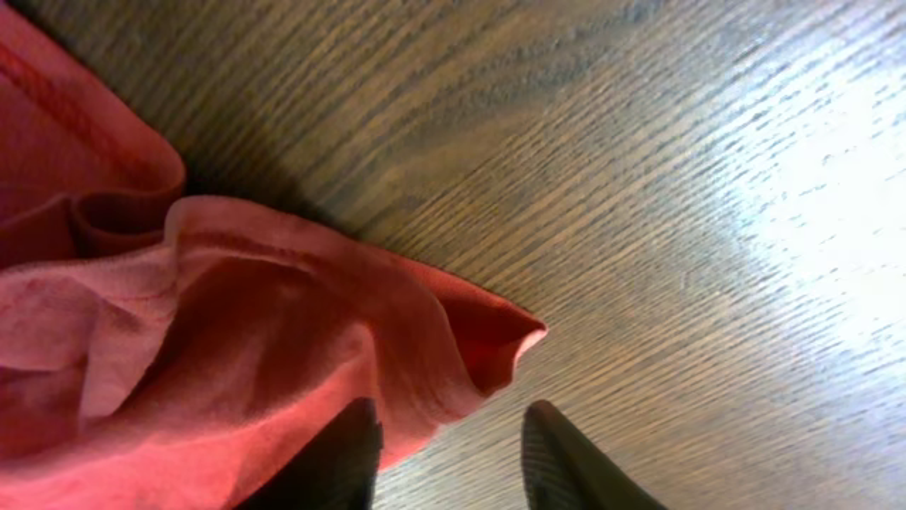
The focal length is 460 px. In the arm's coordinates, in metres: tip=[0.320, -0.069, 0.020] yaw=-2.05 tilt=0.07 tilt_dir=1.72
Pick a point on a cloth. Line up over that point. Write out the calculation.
Cloth: at (205, 319)
Spot straight below the gripper: (448, 422)
Offset right in the image ≈ -0.053 m
Offset up in the image ≈ 0.016 m
Image right, in the arm's axes = (cos(yaw), sin(yaw)) = (cos(-2.05), sin(-2.05)) = (-0.461, -0.887)
Image up, in the arm's axes = (-sin(yaw), cos(yaw)) = (0.887, -0.461)
Move = offset right * image right + offset up * image up = -0.053 * (-0.461, -0.887) + 0.016 * (0.887, -0.461) = (0.039, 0.040) m
Target = tip + move = (0.320, -0.069) + (0.039, 0.040) = (0.359, -0.029) m
Length of the move = sqrt(0.039^2 + 0.040^2) = 0.056 m
Already lined up (within 0.02 m)? 0.056 >= 0.02, so no
